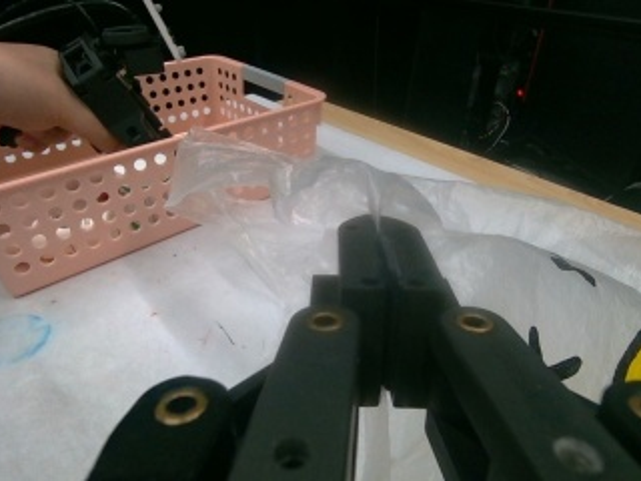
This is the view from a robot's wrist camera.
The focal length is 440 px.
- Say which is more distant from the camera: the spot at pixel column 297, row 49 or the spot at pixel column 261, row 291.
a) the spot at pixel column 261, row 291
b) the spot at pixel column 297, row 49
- b) the spot at pixel column 297, row 49
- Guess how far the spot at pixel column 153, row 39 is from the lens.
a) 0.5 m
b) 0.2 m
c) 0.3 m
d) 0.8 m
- c) 0.3 m
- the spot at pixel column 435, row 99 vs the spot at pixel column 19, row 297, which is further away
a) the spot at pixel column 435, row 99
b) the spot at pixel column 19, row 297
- a) the spot at pixel column 435, row 99
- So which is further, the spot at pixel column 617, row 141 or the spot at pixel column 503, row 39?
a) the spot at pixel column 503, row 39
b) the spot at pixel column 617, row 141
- a) the spot at pixel column 503, row 39
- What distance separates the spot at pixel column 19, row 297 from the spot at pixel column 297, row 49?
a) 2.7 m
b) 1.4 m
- b) 1.4 m
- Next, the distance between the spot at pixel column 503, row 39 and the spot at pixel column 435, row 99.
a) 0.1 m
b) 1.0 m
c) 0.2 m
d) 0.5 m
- d) 0.5 m
